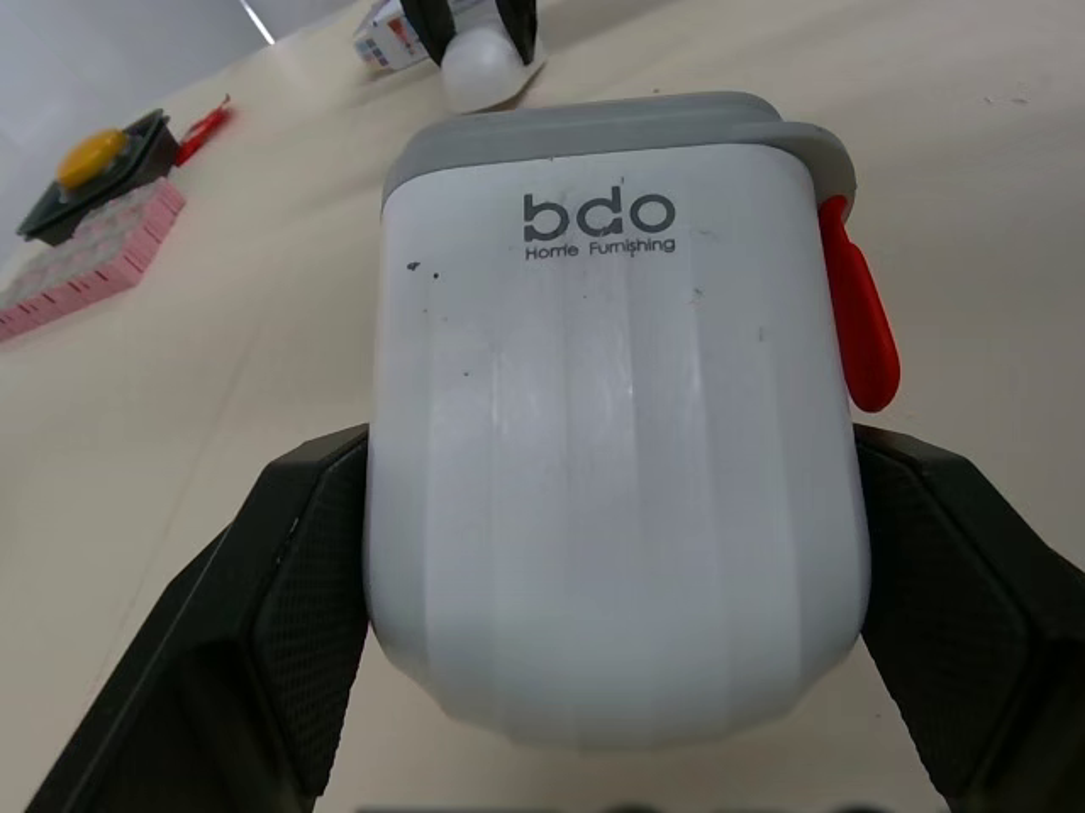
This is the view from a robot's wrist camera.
Need depth of the case at pixel [611, 422] from the camera. Round it. -> 0.08 m.
From this photo, how wide is the case at pixel [611, 422]? Round it. -> 0.06 m.
Figure out the length of the case at pixel [611, 422]. Round it. -> 0.08 m.
